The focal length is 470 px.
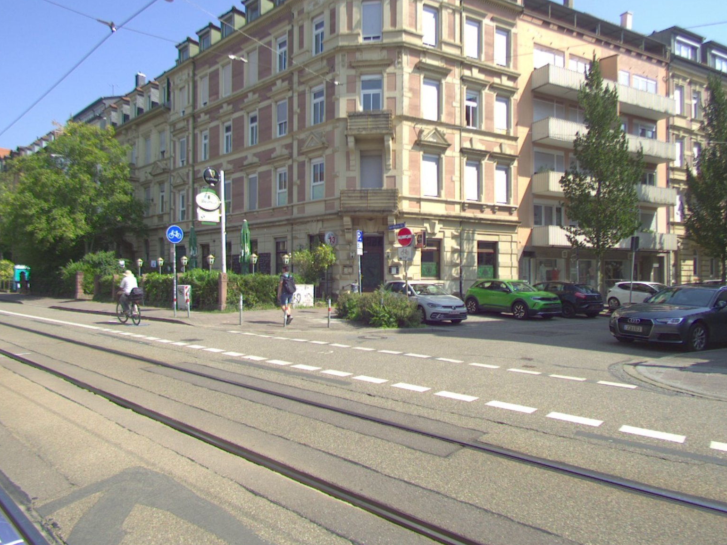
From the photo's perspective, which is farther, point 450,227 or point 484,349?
point 450,227

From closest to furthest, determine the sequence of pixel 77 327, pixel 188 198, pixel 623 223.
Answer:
1. pixel 77 327
2. pixel 623 223
3. pixel 188 198

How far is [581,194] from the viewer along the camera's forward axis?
23.3 metres

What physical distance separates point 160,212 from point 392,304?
26.2 metres

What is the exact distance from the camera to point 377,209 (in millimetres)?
20935

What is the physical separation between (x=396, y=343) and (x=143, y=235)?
91.6ft

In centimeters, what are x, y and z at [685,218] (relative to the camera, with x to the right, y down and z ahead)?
(1837, -297, 2743)

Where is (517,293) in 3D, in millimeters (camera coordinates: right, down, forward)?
(5967, 775, 18433)

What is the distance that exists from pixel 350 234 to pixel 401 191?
10.0 feet

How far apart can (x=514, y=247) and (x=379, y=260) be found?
797 centimetres

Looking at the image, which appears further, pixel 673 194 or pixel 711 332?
pixel 673 194

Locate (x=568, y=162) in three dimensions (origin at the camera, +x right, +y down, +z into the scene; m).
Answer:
(11.75, -6.12, 27.34)

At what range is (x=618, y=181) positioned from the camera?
66.6 ft

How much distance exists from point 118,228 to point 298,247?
660 inches

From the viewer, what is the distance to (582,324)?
17.3 metres

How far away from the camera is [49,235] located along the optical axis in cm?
2772

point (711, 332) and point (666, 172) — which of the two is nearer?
point (711, 332)

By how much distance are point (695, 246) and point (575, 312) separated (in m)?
20.6

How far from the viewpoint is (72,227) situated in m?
28.4

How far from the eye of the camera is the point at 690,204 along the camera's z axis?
33.1 meters

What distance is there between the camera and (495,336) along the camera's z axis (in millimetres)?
12847

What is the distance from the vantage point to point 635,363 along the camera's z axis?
29.1 ft

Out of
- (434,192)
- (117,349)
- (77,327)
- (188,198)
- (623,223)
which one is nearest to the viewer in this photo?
(117,349)
